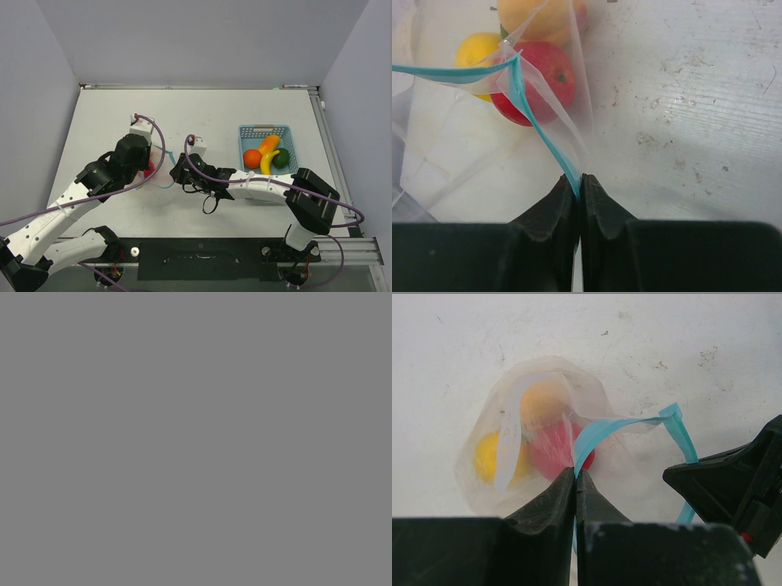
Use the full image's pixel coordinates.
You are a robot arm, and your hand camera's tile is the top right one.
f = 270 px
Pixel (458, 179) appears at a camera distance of 39.1 centimetres.
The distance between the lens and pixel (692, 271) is 3.0 centimetres.
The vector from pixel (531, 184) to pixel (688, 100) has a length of 19.5 centimetres.
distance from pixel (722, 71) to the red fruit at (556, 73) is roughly 13.2 centimetres
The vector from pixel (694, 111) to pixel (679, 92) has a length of 2.0 centimetres.
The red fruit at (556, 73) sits 22.7 centimetres from the camera.
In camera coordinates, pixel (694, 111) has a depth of 21.1 centimetres.
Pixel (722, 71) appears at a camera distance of 20.1 centimetres.
